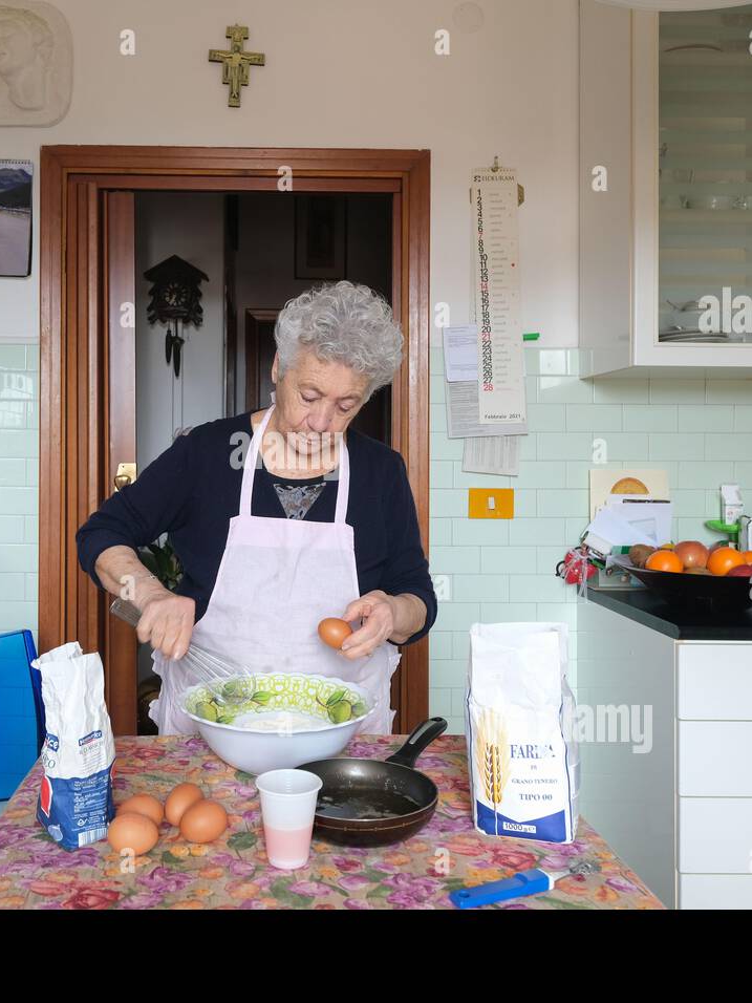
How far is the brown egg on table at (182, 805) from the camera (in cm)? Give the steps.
Edge pixels: (197, 786), (165, 821)
Real span ~ 6.2 cm
Span in the image = sqrt((197 - 165)**2 + (821 - 786)**2) = 47 px
Focal length ~ 870 px
Depth = focal length * real span / span in the image = 870 * 6.2 / 47 = 114.8 cm
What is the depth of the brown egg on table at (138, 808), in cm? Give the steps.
Edge pixels: (116, 808), (163, 820)
Real span ~ 6.2 cm
Span in the image = sqrt((163 - 116)**2 + (820 - 808)**2) = 49 px
Depth = focal length * real span / span in the image = 870 * 6.2 / 49 = 110.1 cm
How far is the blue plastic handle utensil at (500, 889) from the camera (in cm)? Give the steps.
Edge pixels: (450, 901), (567, 875)
Real span ~ 13.0 cm
Span in the image = sqrt((567 - 450)**2 + (901 - 875)**2) = 120 px
Depth = focal length * real span / span in the image = 870 * 13.0 / 120 = 94.2 cm
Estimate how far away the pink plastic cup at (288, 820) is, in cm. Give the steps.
Edge pixels: (283, 768), (299, 869)
Real span ~ 11.7 cm
Span in the image = sqrt((299 - 283)**2 + (869 - 768)**2) = 102 px
Depth = focal length * real span / span in the image = 870 * 11.7 / 102 = 99.8 cm
